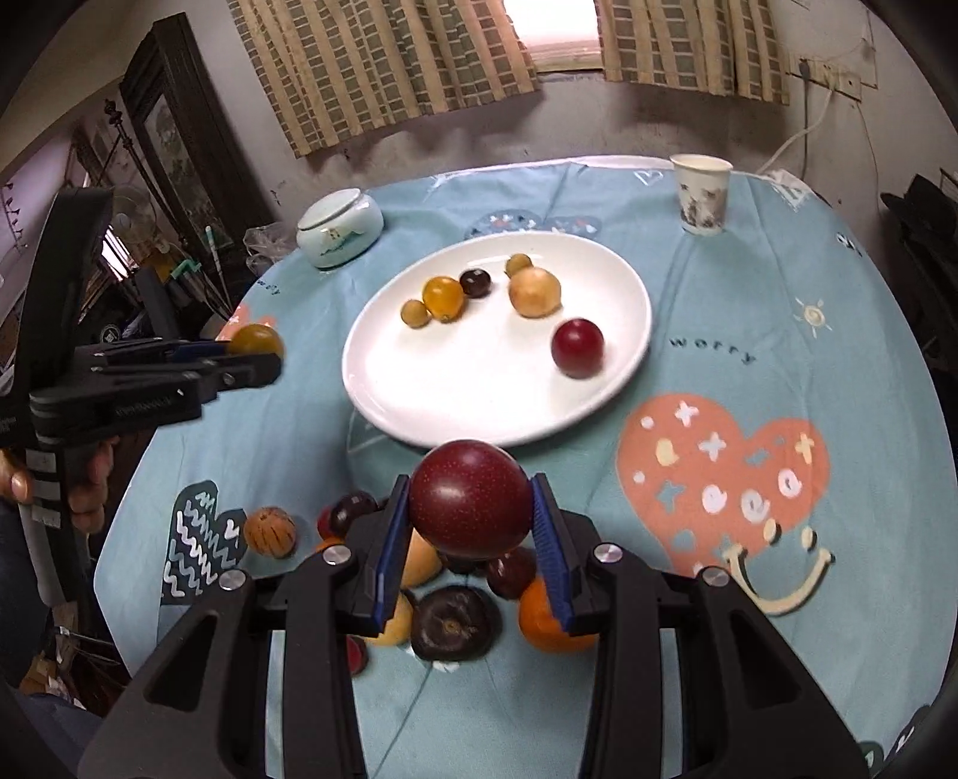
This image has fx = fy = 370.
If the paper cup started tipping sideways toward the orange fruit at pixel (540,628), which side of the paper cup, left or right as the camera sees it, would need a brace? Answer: Left
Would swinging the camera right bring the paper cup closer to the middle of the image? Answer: Yes
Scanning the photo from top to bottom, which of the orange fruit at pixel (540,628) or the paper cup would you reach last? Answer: The orange fruit
